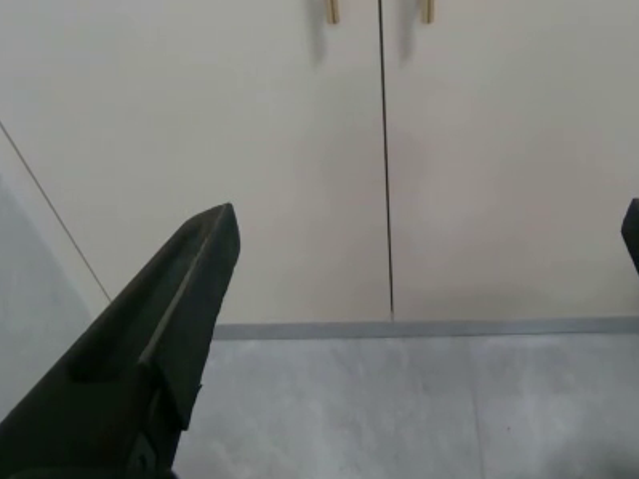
**Question:** Tell me which of the surface at (x=221, y=348) and the surface at (x=546, y=277) is more distant from the lens.
**Answer:** The surface at (x=221, y=348).

**Question:** Judge whether the surface at (x=282, y=316) lies more than 0.6 m away from the camera. True or false?
**Answer:** True.

**Question:** Give the 3D distance separating the surface at (x=257, y=423) and the surface at (x=405, y=438).
**Answer:** 0.219 m.

**Question:** Estimate depth: the surface at (x=596, y=438).
**Answer:** 0.692 m.

**Question:** What is the distance between the camera and the surface at (x=257, y=423)?
**Answer:** 0.783 m.

**Question:** How far back from the lens is the surface at (x=588, y=316)?
**Answer:** 0.713 m.

**Question:** What's the distance to the surface at (x=405, y=438) from the camera position?
**Answer:** 0.736 m.

